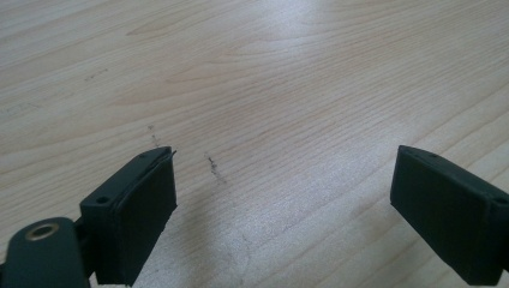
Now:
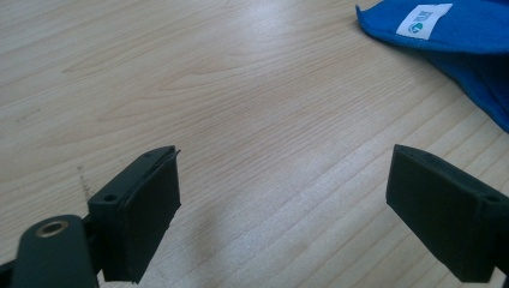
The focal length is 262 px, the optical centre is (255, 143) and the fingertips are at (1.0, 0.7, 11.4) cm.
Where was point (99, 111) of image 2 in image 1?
[166, 73]
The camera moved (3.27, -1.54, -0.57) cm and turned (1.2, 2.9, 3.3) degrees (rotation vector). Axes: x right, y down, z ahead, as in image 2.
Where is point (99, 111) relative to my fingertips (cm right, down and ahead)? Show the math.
Same point in image 1: (166, 73)
Lens distortion: small
Corrected for the turn = (166, 73) rotated by (-1.2, -2.9, -3.3) degrees = (148, 83)
Disparity in x = 148 - 99 = 49 px
Pixels from centre = 148 - 255 = -107 px
Depth = (focal length * move right - pixels from centre * move ahead) / disparity = (262 * 3.27 - (-107) * (-0.57)) / 49 = (856.74 - 60.99) / 49 = 795.75 / 49 = 16.2 cm
Right of the camera ~ -9.8 cm
Down from the camera ~ -2.1 cm
Offset = (right, down, depth) - fingertips = (-9.8, -2.1, 16.2) - (1.0, 0.7, 11.4) = (-10.8, -2.8, 4.8) cm
If I closed now, would that point be between the fingertips? no
